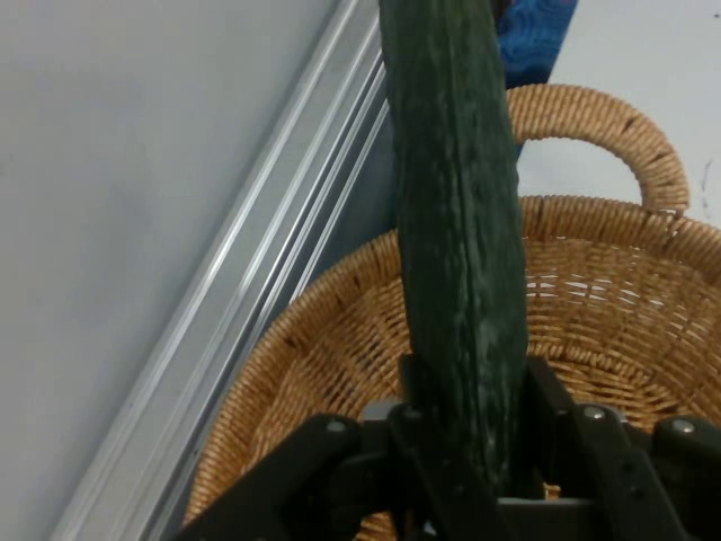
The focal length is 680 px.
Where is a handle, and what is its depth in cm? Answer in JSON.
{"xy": [632, 136], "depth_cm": 26.2}
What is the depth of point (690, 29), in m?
0.41
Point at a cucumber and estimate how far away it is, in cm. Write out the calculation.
Location: (457, 225)
Edges: (400, 249), (522, 239)
Apparent size = √((522 − 400)² + (249 − 239)²) = 122 px
True size ≈ 2.8 cm
Depth = focal length × true size ÷ apparent size = 680 × 2.8 ÷ 122 = 15.6 cm
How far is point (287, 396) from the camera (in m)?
0.31
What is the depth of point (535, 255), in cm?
31.7
